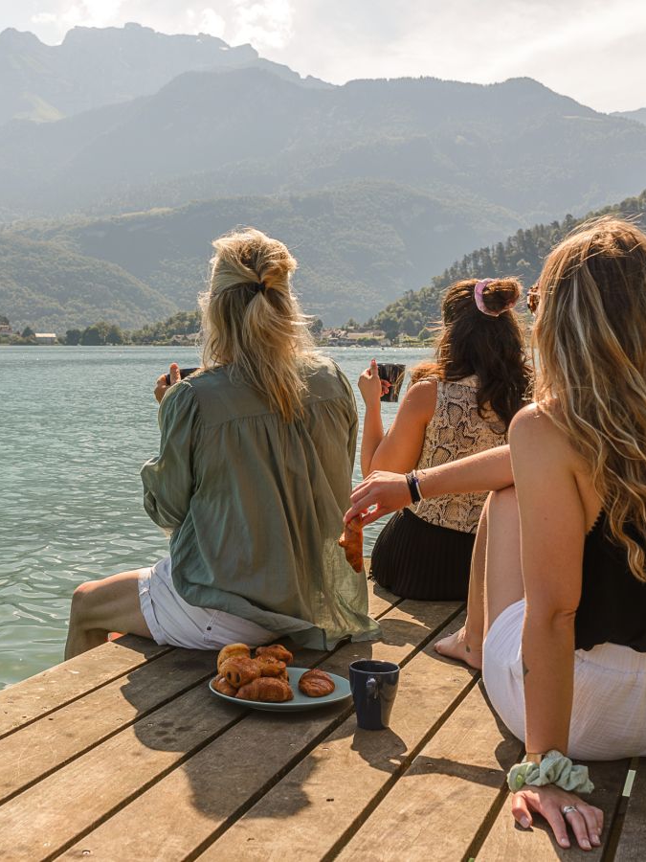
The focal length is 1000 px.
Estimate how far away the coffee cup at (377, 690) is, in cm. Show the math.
Edges: (374, 659), (374, 730)
Actual size: about 22.2 cm
Apparent size = 730 - 659 = 71 px
Distance from the camera = focal length * actual size / apparent size = 1000 * 22.2 / 71 = 312.7 cm
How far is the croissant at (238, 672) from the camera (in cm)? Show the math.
Edges: (220, 672), (260, 672)
Actual size: about 14.0 cm
Apparent size = 260 - 220 = 40 px
Distance from the camera = focal length * actual size / apparent size = 1000 * 14.0 / 40 = 350.0 cm
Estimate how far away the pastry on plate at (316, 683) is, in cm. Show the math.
Edges: (297, 684), (335, 685)
Actual size: about 13.0 cm
Apparent size = sqrt((335 - 297)^2 + (685 - 684)^2) = 38 px
Distance from the camera = focal length * actual size / apparent size = 1000 * 13.0 / 38 = 342.1 cm
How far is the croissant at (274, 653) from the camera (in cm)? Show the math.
Edges: (256, 648), (293, 656)
Actual size: about 13.7 cm
Apparent size = sqrt((293 - 256)^2 + (656 - 648)^2) = 38 px
Distance from the camera = focal length * actual size / apparent size = 1000 * 13.7 / 38 = 360.5 cm
